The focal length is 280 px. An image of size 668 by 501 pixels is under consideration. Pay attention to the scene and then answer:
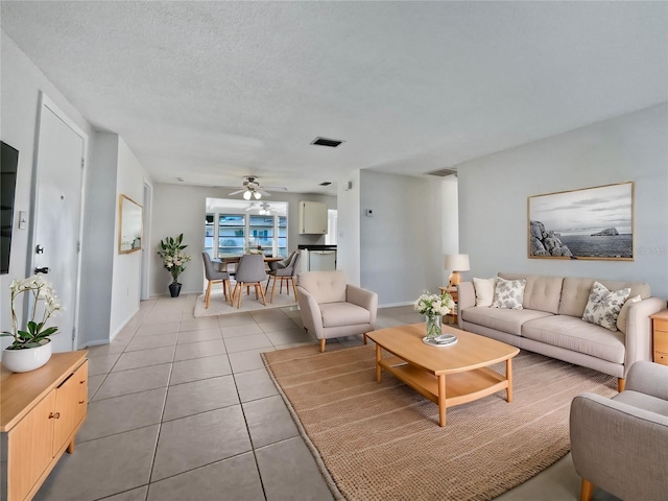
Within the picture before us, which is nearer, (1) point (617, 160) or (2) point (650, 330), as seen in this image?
(2) point (650, 330)

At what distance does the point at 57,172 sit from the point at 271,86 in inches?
78.8

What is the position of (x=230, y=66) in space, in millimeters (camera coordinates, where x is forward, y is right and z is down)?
(2111, -778, -1380)

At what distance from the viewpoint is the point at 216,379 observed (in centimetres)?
247

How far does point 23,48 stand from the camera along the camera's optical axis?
6.27 feet

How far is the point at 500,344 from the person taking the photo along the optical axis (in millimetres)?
2277

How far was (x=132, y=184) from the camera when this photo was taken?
4133 millimetres

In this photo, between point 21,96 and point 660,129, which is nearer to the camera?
point 21,96

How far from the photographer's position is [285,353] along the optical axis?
303 cm

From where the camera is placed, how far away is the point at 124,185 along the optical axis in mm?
3768

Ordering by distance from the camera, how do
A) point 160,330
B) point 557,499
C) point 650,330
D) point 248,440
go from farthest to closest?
point 160,330 → point 650,330 → point 248,440 → point 557,499

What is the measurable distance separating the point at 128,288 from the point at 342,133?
3.86m

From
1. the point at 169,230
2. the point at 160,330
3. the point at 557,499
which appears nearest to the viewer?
the point at 557,499

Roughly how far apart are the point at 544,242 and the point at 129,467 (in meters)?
4.43

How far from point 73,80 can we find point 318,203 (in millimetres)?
5583

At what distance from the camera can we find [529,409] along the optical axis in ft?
6.59

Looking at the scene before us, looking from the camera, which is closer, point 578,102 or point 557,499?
point 557,499

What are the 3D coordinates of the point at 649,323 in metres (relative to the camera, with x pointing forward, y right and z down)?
(2.28, 2.55, 0.59)

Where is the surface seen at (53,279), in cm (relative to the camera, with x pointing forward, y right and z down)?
(246, -245, 25)

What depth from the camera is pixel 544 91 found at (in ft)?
8.05

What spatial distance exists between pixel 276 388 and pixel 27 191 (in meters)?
2.34

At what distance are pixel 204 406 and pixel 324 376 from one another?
98cm

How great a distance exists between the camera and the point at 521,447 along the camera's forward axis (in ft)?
5.37
